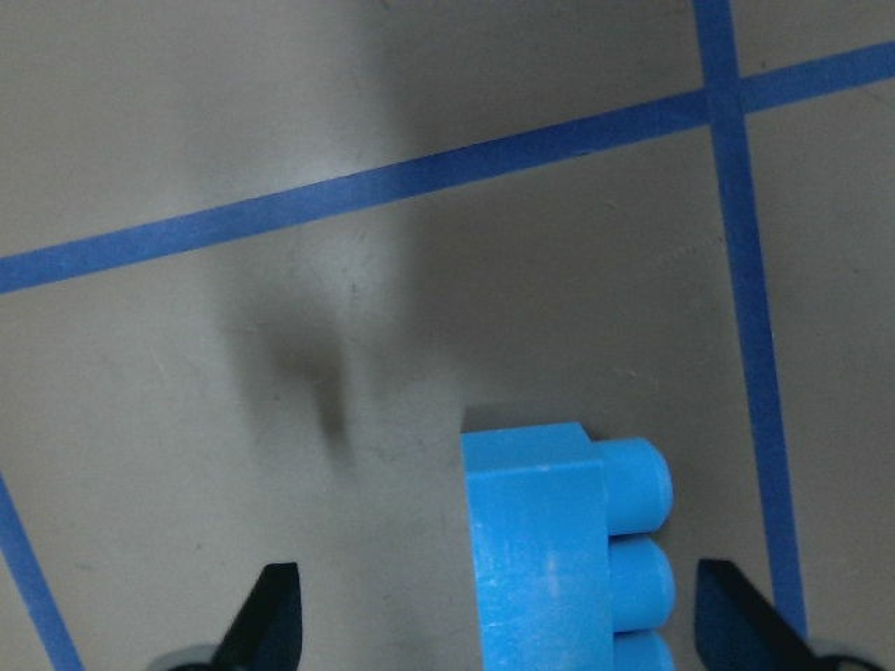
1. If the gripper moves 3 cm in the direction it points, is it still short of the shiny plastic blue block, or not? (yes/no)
no
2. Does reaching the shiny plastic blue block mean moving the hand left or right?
right
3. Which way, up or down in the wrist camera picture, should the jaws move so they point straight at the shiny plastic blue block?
down
